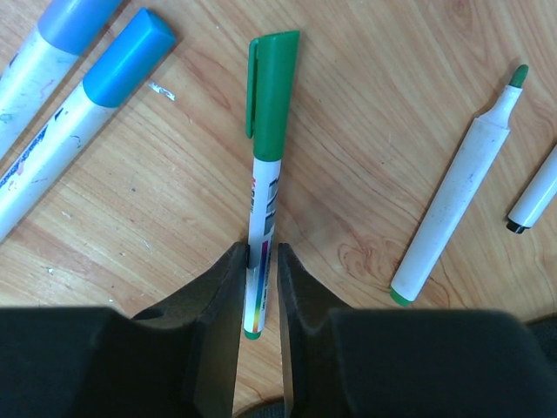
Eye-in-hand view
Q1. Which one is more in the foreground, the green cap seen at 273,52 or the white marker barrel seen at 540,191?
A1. the green cap

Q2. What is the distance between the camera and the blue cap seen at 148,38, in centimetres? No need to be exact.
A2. 10 centimetres

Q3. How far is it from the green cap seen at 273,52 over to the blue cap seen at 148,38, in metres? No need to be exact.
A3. 0.04 metres

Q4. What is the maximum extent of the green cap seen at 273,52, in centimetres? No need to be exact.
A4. 4 centimetres

